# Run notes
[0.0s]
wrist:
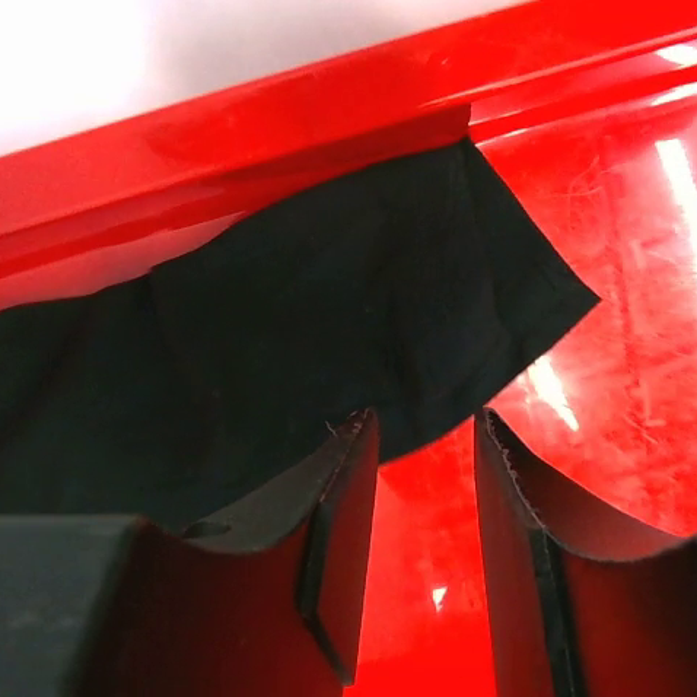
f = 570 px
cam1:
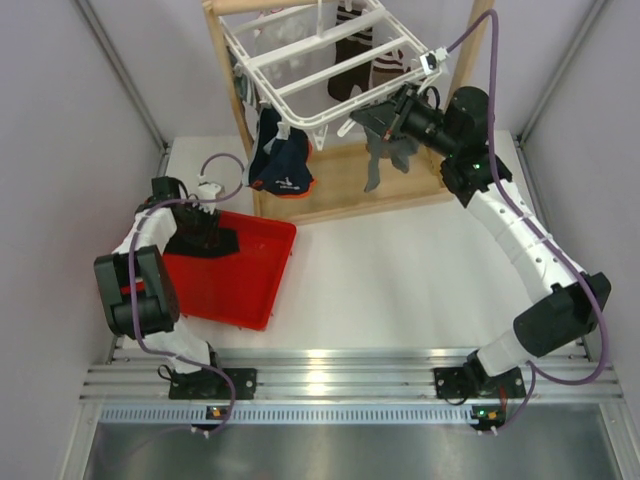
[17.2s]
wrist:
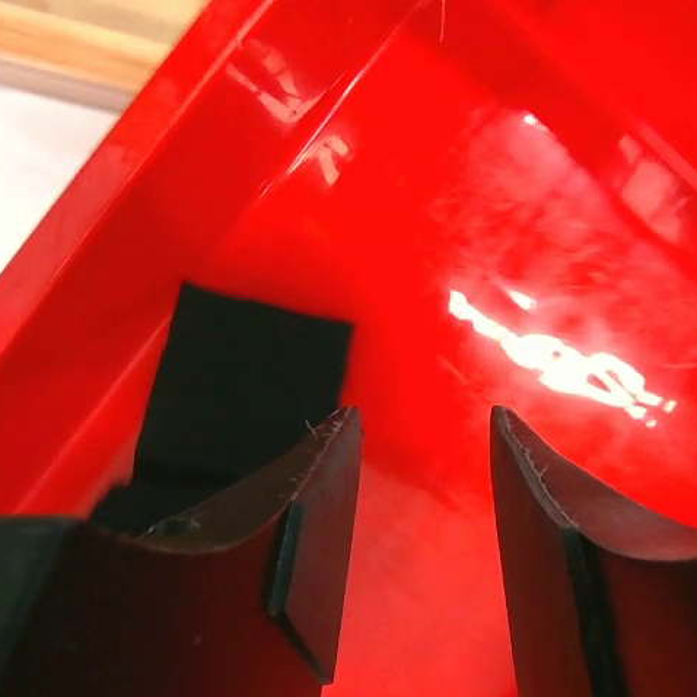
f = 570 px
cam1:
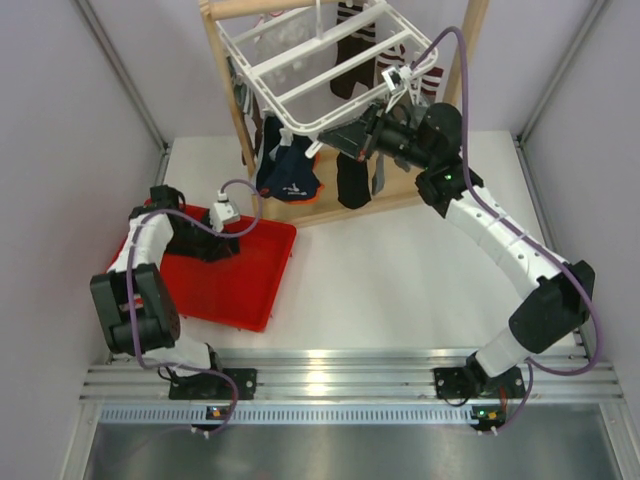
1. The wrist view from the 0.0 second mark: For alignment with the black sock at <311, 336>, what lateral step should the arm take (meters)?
left by 0.036 m
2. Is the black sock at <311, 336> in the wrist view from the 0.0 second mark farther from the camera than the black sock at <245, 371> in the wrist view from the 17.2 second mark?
no
